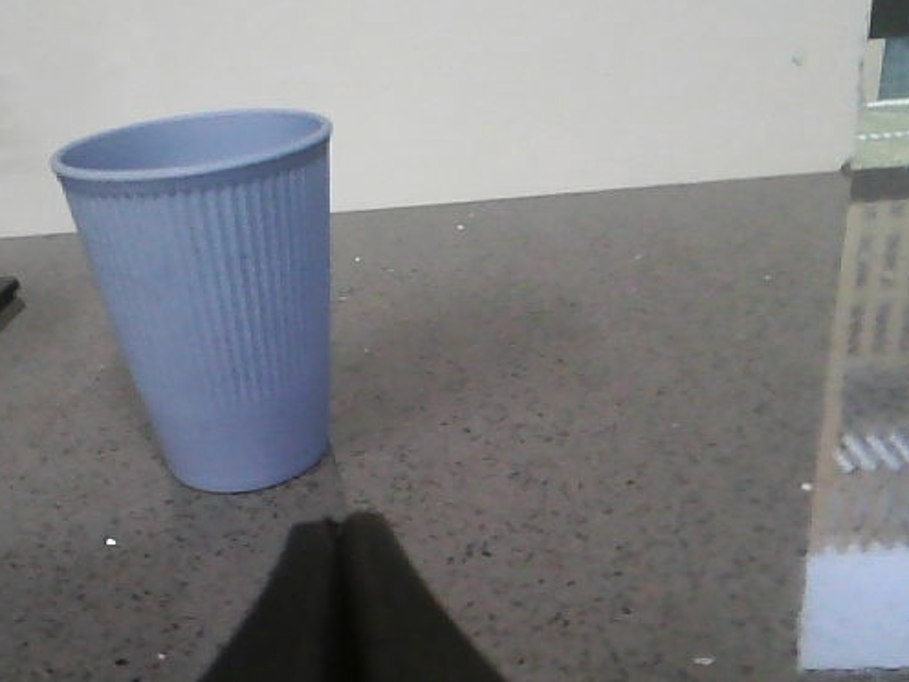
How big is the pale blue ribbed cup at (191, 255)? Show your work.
Real span ≈ 12.2 cm
Edges: (191, 114), (191, 484)
Span in the image = 484 − 114 = 370 px
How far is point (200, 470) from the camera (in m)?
0.280
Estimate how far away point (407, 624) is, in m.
0.079
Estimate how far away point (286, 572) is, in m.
0.092
